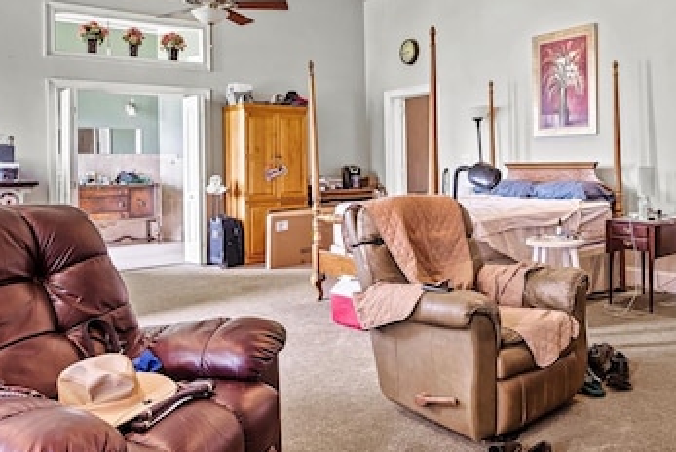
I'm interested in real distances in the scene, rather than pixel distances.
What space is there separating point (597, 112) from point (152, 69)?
485 cm

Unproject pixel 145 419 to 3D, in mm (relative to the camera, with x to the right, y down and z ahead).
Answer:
(-494, 503, 1762)

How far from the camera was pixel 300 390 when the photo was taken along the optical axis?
335 centimetres

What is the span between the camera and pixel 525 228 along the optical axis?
4673 millimetres

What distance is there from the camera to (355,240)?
2975 millimetres

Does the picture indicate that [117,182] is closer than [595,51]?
No

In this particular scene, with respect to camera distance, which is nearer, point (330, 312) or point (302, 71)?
point (330, 312)

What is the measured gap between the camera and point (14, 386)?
196 cm

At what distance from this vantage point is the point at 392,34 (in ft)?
26.5

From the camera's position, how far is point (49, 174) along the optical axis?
21.9 ft

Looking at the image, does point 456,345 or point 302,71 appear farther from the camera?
point 302,71

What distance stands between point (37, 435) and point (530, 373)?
6.14 feet

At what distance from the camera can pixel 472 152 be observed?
273 inches

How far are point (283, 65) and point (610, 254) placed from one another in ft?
15.9

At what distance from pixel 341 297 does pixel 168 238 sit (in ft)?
19.6

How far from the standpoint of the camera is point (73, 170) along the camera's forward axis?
22.3ft

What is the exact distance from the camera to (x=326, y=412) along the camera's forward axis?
120 inches

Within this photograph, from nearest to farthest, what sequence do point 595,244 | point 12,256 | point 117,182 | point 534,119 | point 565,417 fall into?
point 12,256
point 565,417
point 595,244
point 534,119
point 117,182

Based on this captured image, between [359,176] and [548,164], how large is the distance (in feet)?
10.4

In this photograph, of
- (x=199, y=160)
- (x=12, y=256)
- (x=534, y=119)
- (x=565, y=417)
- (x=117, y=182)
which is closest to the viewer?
(x=12, y=256)

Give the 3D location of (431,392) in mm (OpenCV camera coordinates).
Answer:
(404, 694, 2659)

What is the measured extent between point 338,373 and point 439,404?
1055 millimetres

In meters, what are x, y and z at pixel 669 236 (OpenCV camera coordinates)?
(2.54, 0.08, 4.53)
